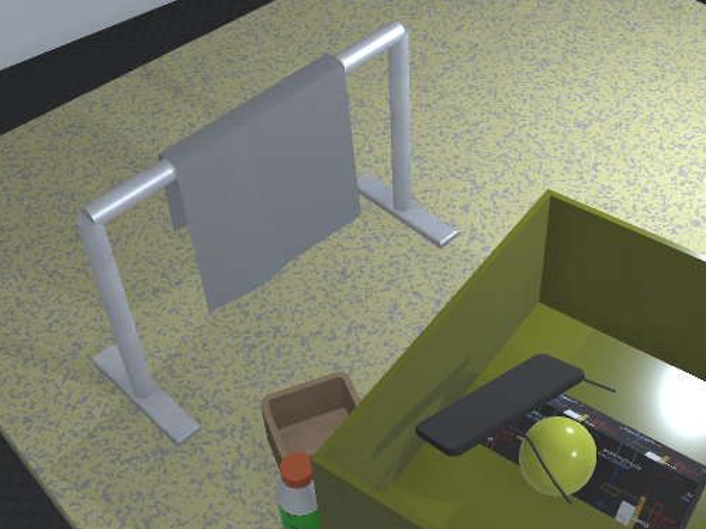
Operator: From this vantage point, how far off is the phone near (498,404)? [centimeters] Roughly is fine.
Robot: About 99 centimeters.
Operator: How far are the phone near (498,404) and the spot at pixel (245,270) from each other? [centimeters] Roughly is fine.
Robot: About 32 centimeters.
Operator: What's the depth to the spot at pixel (695,397)? [centimeters] Roughly is fine.
Robot: About 113 centimeters.
Operator: If I'm looking through this camera, how far away is the spot at pixel (512,373)? [centimeters] Roughly is fine.
Robot: About 103 centimeters.
